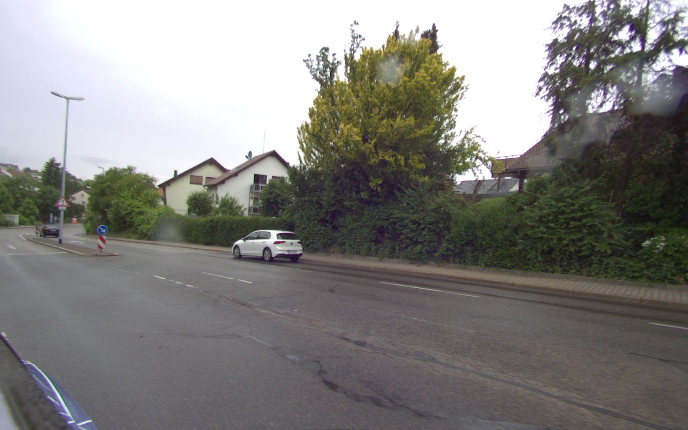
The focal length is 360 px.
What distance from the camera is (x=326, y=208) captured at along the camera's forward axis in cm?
1985

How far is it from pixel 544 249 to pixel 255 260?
12052 millimetres

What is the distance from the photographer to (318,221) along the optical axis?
67.2 feet

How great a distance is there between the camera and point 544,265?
40.2ft

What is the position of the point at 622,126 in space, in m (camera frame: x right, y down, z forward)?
(8.96, -2.68, 11.27)

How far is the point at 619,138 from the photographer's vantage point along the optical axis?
11.3m

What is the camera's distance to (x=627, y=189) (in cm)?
1217

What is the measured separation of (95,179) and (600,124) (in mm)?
61400

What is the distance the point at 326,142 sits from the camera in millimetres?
18692

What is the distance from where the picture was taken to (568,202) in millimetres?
11961

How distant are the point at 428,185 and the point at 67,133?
84.3 feet

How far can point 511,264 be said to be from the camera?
42.3 feet

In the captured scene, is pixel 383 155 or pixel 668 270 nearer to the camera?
pixel 668 270

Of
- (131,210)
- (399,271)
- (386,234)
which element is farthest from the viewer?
(131,210)

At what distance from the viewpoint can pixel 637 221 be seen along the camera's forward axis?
38.4ft

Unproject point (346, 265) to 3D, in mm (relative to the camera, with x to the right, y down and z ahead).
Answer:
(357, 2217, 15806)

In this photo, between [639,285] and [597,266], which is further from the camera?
[597,266]

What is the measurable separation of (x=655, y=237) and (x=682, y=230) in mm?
683

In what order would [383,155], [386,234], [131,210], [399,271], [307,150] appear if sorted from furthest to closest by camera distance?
1. [131,210]
2. [307,150]
3. [383,155]
4. [386,234]
5. [399,271]

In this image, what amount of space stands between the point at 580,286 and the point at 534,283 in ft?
3.73

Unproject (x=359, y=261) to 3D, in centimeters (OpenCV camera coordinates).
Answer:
(99, 219, 1711)

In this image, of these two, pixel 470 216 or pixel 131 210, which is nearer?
pixel 470 216

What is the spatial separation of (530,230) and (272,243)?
10.3 meters
